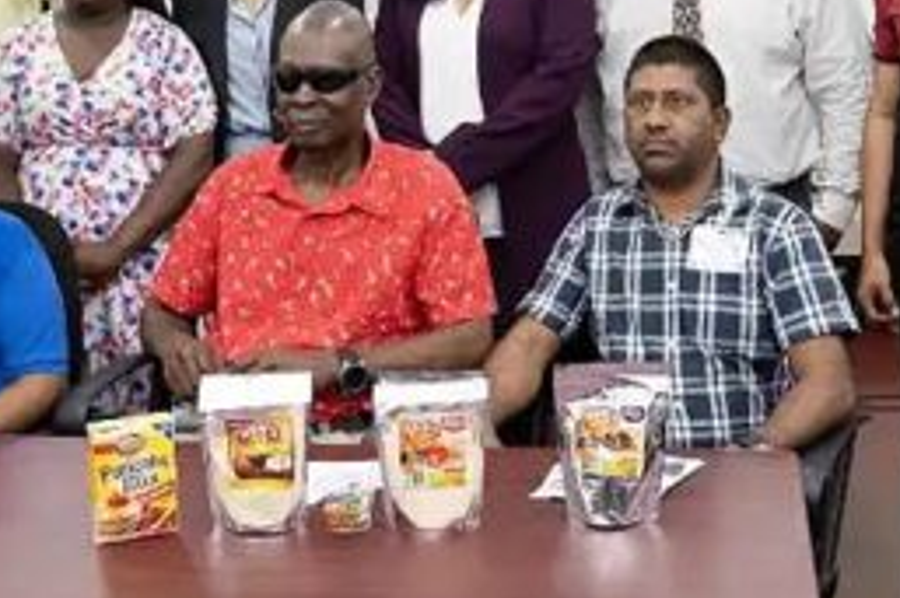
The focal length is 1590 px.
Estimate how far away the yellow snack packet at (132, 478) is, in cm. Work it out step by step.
Endpoints: (132, 415), (132, 540)
True size ≈ 12.6 cm
Size in the image = 540 − 415 = 125 px
Depth = focal length × true size / size in the image = 1590 × 12.6 / 125 = 160.3 cm
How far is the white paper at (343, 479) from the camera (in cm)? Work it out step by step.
Endpoints: (305, 483), (382, 479)
True size ≈ 8.4 cm
Size in the image = √((382 − 305)² + (483 − 479)²) = 77 px
Depth = focal length × true size / size in the image = 1590 × 8.4 / 77 = 173.5 cm
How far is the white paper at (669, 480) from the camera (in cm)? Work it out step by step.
Endpoints: (539, 482), (695, 473)
True size ≈ 16.9 cm
Size in the image = √((695 − 539)² + (482 − 473)²) = 156 px
Depth = focal length × true size / size in the image = 1590 × 16.9 / 156 = 172.2 cm
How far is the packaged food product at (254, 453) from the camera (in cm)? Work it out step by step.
Endpoints: (254, 372), (254, 533)
True size ≈ 16.1 cm
Size in the image = 533 − 372 = 161 px
Depth = focal length × true size / size in the image = 1590 × 16.1 / 161 = 159.0 cm
